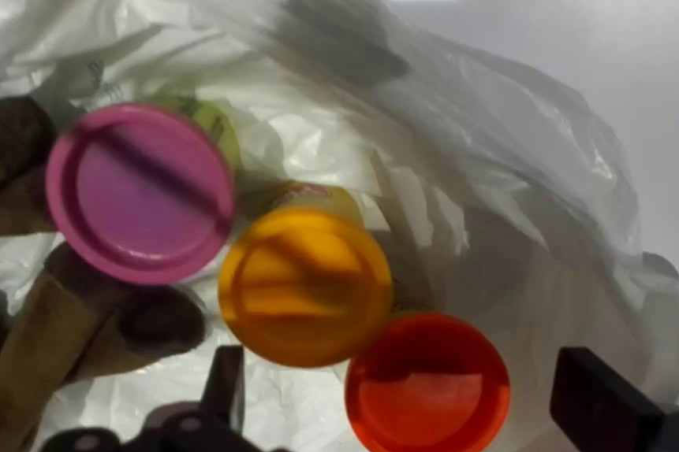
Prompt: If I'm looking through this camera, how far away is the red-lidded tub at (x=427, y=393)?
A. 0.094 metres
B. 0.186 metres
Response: B. 0.186 metres

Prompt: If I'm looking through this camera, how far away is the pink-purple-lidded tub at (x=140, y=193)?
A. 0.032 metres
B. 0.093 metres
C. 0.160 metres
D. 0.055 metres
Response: C. 0.160 metres

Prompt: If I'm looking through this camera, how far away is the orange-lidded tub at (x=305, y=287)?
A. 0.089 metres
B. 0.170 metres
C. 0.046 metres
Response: B. 0.170 metres

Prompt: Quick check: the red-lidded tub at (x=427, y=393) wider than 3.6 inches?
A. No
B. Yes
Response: A. No

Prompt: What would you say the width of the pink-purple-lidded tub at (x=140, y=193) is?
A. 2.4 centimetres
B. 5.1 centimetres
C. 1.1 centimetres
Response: B. 5.1 centimetres

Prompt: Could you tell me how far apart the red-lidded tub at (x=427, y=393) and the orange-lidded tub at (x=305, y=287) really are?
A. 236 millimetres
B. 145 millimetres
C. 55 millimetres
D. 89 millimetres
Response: C. 55 millimetres

